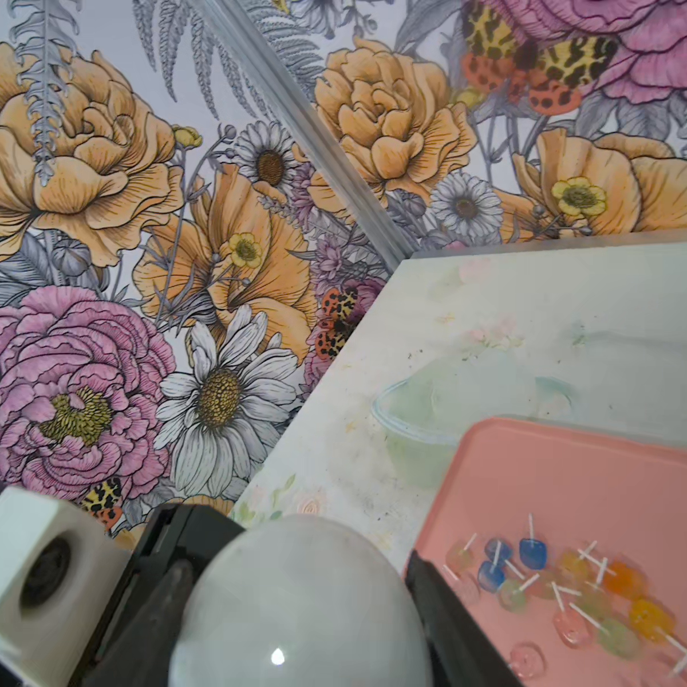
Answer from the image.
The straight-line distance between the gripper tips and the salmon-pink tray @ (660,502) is 348 mm.
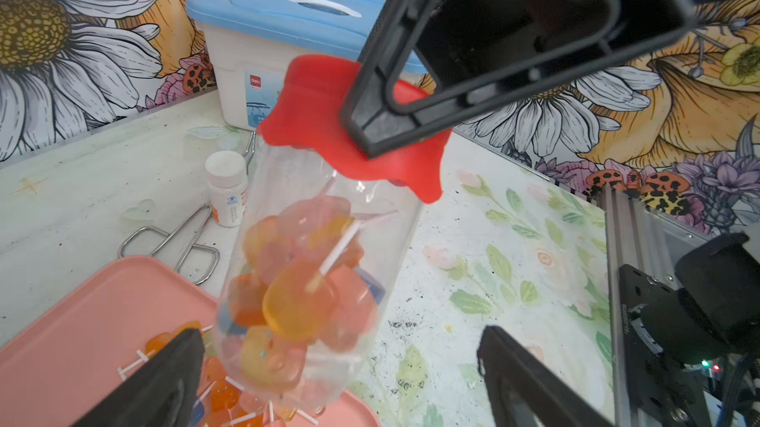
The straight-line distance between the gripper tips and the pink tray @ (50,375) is 291 mm.
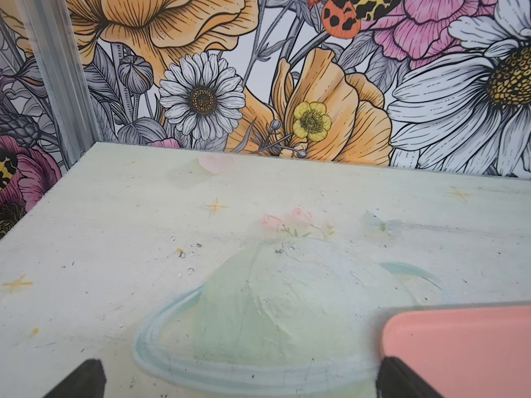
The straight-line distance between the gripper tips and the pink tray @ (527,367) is 246 mm.
